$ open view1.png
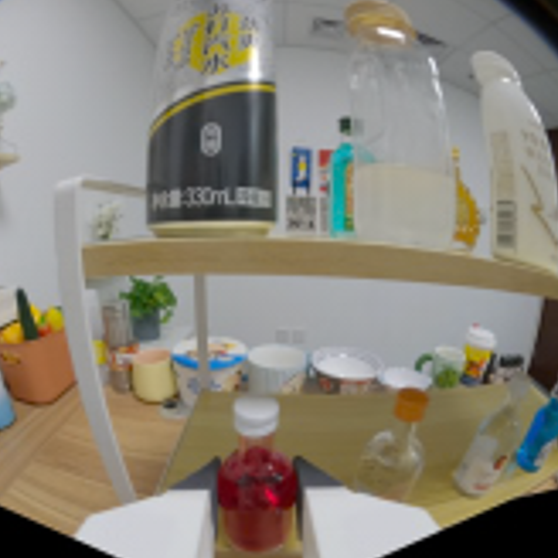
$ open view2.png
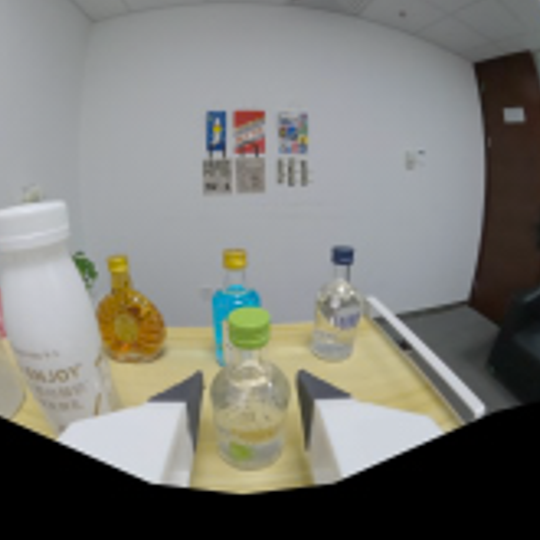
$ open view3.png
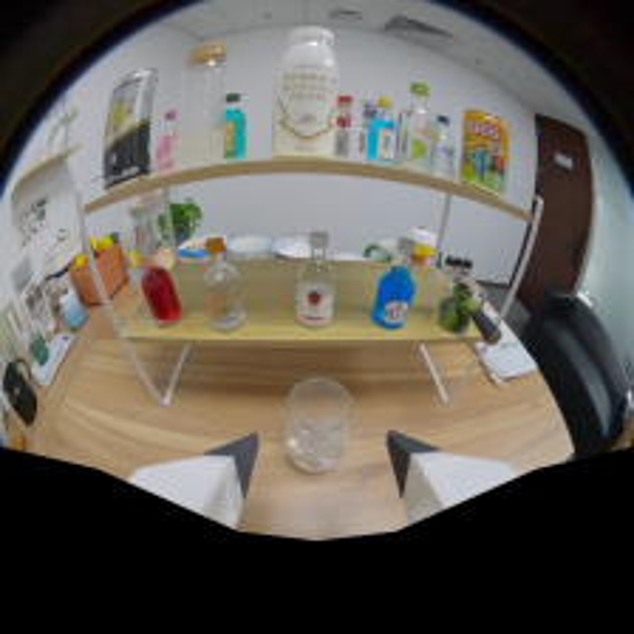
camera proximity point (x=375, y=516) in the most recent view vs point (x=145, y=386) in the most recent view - Point (x=375, y=516) in the most recent view
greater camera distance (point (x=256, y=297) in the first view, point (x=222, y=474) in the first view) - Point (x=256, y=297) in the first view
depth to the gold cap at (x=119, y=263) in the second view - 201 millimetres
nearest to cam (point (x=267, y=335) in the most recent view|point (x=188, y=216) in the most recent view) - Point (x=267, y=335) in the most recent view
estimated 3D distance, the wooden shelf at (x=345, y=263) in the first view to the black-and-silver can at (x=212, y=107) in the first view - 70 millimetres
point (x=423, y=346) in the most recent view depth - 475 millimetres
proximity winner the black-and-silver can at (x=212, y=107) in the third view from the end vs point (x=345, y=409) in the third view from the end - The black-and-silver can at (x=212, y=107) in the third view from the end
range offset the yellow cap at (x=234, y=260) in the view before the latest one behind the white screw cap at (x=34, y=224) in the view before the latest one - 127 millimetres
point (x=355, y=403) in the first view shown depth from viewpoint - 290 millimetres
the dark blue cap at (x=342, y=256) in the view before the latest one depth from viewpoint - 222 millimetres
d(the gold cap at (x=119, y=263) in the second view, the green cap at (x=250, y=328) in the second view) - 142 millimetres
